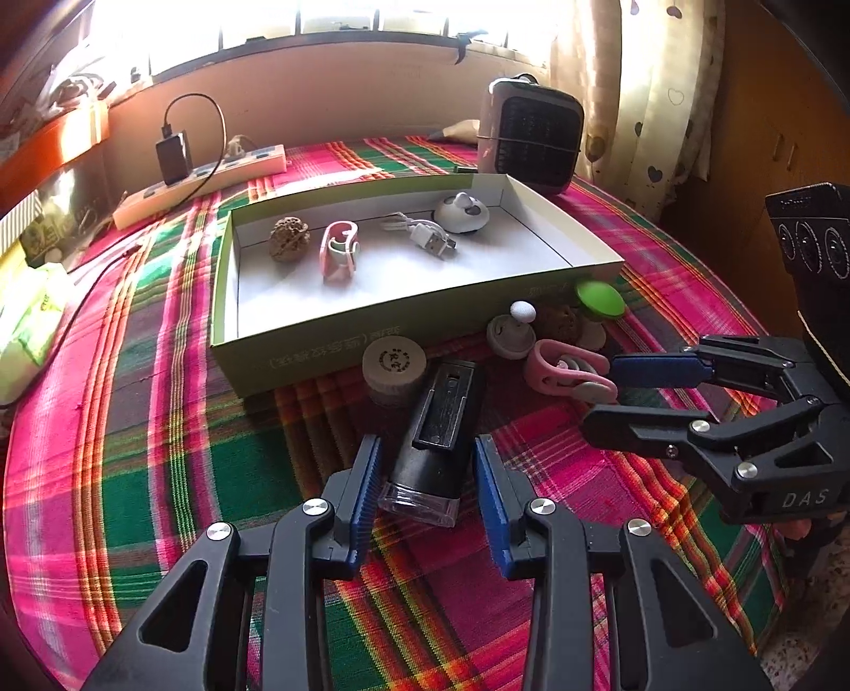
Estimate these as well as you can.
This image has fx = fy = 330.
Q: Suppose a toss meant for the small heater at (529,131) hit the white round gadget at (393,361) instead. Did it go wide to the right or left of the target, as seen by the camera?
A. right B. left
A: B
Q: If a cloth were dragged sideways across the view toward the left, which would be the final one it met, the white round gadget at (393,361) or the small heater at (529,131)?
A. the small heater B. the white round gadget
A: B
